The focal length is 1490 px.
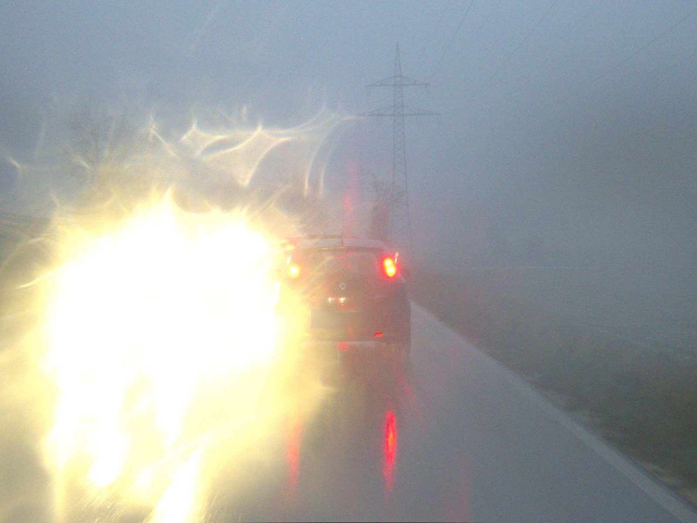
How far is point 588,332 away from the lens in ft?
63.9

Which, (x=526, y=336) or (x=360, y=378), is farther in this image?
(x=526, y=336)

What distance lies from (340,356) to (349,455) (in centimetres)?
112

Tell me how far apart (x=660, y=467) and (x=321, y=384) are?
7.53m

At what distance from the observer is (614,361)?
1712 cm

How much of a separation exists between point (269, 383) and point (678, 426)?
633cm

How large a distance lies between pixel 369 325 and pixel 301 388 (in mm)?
1057

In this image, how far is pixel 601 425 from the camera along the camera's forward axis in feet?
40.0

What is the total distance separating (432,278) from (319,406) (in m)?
1.96

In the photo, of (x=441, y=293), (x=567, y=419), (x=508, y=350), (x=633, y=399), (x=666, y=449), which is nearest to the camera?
(x=666, y=449)

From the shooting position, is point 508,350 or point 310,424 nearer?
point 310,424

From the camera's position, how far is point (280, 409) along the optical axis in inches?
667

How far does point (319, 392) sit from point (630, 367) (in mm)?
3779

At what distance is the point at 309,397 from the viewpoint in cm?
1716

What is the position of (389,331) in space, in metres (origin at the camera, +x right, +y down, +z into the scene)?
(0.47, 0.80, 17.16)

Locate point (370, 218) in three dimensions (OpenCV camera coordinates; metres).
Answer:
(0.25, -0.49, 17.17)

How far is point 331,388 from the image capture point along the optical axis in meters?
17.1

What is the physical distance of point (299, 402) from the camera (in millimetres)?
17166

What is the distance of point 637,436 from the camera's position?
11297mm

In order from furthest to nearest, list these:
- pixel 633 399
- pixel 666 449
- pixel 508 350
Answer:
pixel 508 350 → pixel 633 399 → pixel 666 449

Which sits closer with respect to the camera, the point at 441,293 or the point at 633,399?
the point at 633,399

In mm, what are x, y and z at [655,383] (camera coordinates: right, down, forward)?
(2924, 1153, 14195)

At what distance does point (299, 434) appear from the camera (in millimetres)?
17093
